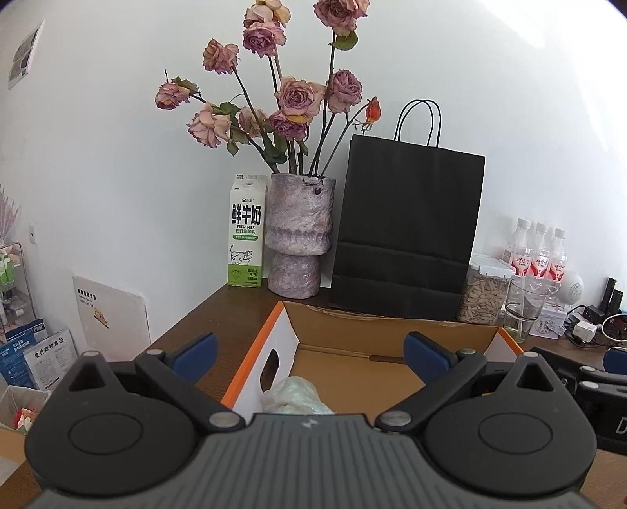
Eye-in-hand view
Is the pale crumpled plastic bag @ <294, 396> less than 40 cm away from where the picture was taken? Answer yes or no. yes
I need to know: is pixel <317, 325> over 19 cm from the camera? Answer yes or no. yes
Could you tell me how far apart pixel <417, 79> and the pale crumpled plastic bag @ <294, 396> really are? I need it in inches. Looks like 25.5 in.
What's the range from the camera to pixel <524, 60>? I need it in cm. Roughly 44.4 cm.
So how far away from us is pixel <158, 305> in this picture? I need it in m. I'd say 0.819 m.
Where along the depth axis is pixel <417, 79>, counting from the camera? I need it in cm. Around 52.7 cm.
